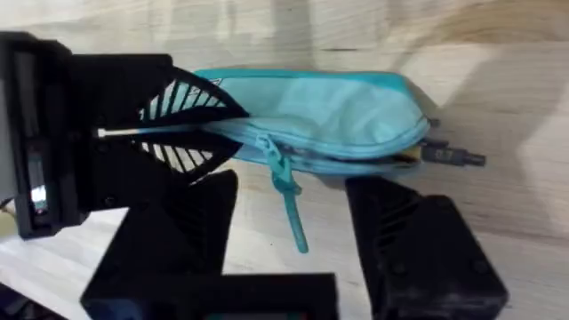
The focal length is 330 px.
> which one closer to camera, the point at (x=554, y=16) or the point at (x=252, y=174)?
point at (x=554, y=16)
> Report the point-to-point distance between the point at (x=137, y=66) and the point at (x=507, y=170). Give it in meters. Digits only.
0.250
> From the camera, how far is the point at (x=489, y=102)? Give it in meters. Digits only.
0.225
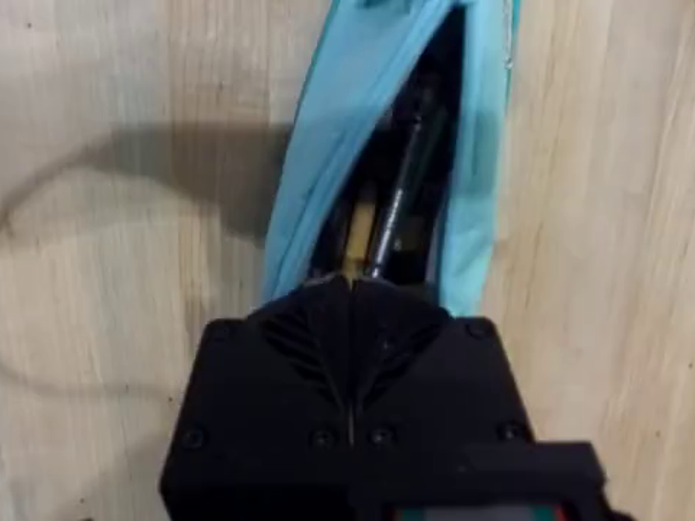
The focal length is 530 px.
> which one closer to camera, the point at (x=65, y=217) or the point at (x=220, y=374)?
point at (x=220, y=374)
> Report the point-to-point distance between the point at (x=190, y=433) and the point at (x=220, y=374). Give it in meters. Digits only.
0.021
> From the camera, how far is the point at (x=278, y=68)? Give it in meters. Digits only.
0.252
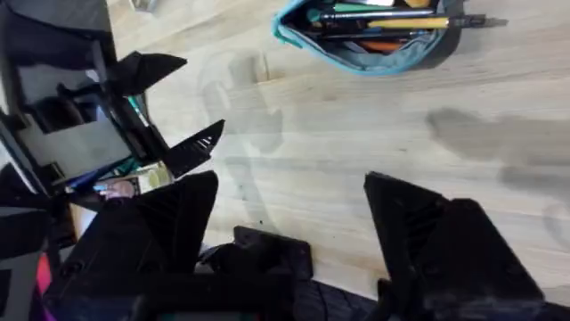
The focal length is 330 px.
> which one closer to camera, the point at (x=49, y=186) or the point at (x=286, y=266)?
point at (x=49, y=186)
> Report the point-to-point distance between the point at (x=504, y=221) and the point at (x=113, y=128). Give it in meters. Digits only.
0.492
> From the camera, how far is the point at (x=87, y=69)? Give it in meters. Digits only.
1.860
